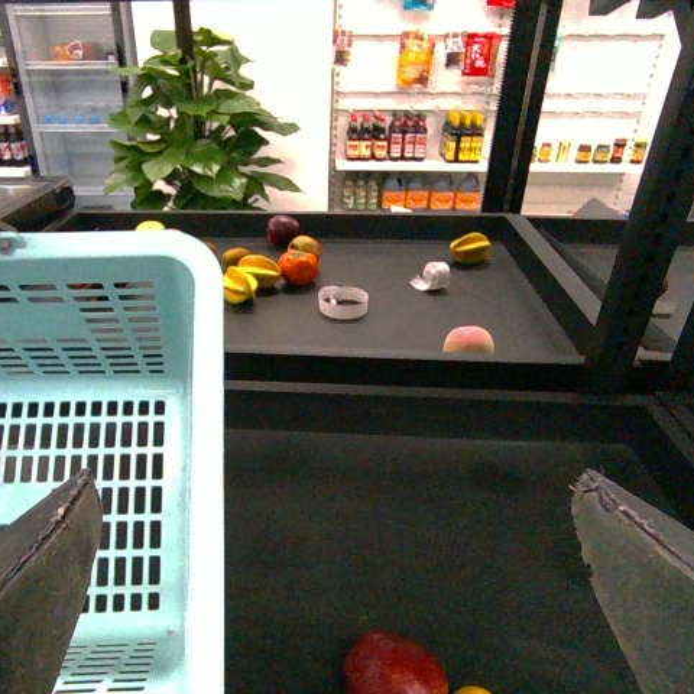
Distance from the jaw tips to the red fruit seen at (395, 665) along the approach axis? 20.3 cm.
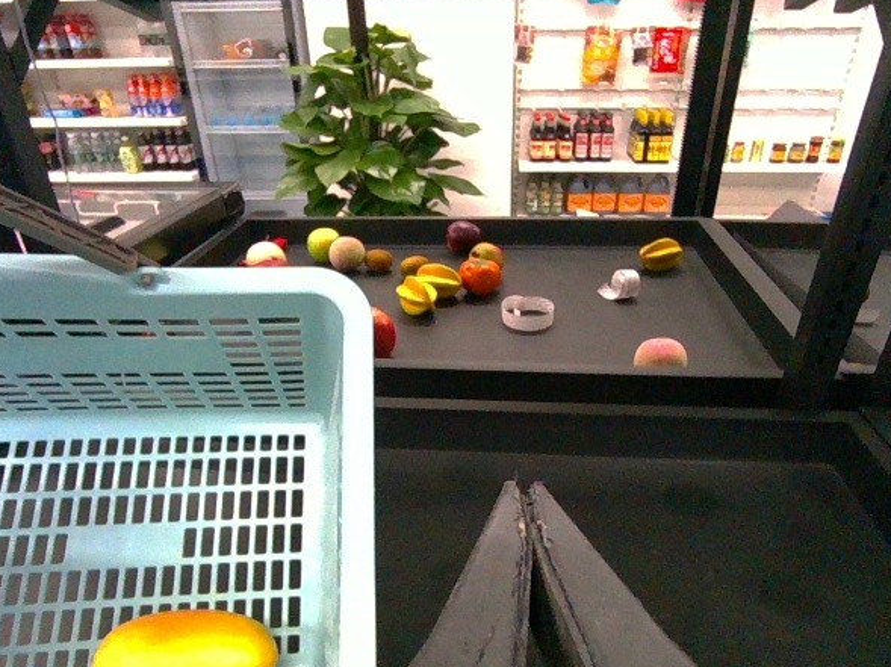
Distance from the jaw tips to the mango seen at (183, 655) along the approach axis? 16.5 cm.
